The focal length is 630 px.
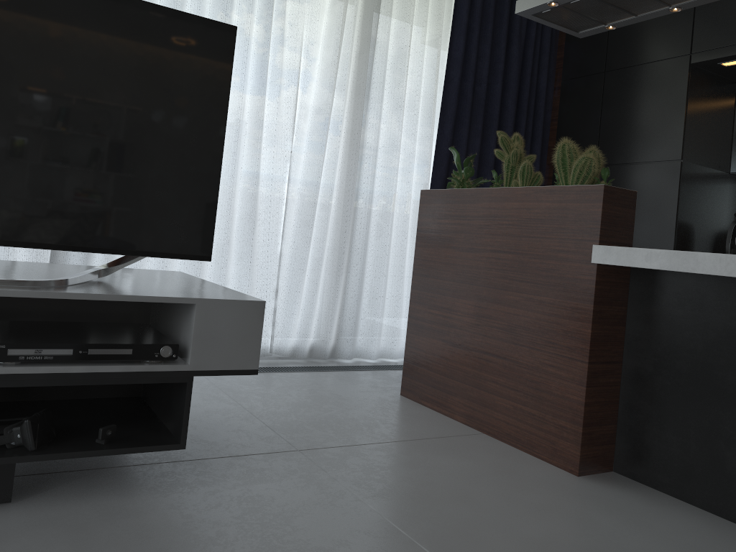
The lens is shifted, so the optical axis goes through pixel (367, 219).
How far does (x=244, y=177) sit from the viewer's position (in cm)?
332

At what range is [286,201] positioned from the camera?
11.2 ft

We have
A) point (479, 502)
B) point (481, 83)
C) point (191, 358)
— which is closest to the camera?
point (191, 358)

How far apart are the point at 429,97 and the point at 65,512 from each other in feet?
9.87

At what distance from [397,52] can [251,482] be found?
271cm

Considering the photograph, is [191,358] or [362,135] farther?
[362,135]

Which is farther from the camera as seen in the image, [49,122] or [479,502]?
[479,502]

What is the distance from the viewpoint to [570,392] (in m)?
2.14

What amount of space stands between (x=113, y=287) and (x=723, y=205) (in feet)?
11.4

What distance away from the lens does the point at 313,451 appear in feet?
6.74

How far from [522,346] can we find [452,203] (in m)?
0.72

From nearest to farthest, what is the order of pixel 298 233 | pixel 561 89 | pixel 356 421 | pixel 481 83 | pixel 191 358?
pixel 191 358
pixel 356 421
pixel 298 233
pixel 481 83
pixel 561 89

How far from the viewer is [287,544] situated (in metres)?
1.42

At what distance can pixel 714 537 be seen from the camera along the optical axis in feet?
5.59

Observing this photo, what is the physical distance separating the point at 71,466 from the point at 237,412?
75 cm

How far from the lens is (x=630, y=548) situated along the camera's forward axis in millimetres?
1585

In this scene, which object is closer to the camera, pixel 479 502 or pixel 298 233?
pixel 479 502

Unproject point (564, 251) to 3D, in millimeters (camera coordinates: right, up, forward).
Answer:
(688, -114, 2223)

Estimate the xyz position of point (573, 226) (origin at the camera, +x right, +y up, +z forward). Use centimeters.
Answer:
(71, -2, 220)

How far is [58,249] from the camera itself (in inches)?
65.0

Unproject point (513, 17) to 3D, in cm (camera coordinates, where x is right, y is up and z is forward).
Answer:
(96, 133, 419)

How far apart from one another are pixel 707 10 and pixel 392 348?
2594mm

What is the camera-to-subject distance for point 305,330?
11.5 ft
